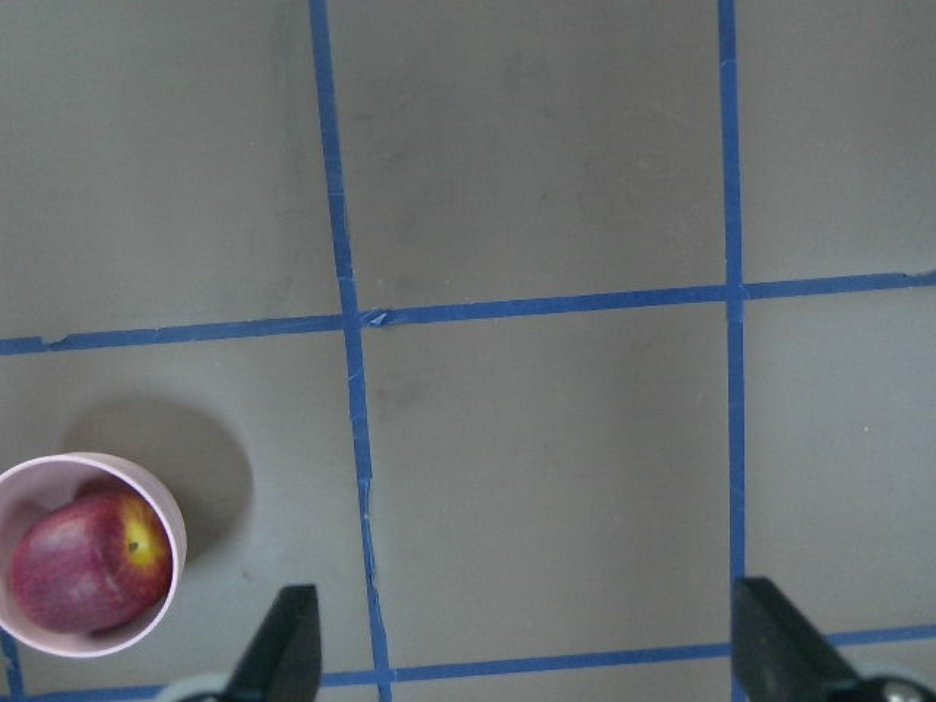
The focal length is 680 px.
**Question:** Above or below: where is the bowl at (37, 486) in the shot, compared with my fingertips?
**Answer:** Above.

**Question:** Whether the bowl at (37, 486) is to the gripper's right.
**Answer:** No.

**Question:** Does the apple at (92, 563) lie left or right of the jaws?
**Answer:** left

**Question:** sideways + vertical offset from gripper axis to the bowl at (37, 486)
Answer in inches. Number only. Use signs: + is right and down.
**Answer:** -10.7, 1.8

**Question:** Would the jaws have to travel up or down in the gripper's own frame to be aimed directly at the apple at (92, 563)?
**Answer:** down

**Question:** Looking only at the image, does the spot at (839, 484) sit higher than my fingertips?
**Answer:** Yes.

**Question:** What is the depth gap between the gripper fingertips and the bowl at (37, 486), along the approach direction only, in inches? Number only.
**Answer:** 9.3

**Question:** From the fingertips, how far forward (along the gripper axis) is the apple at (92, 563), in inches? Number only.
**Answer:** 7.4

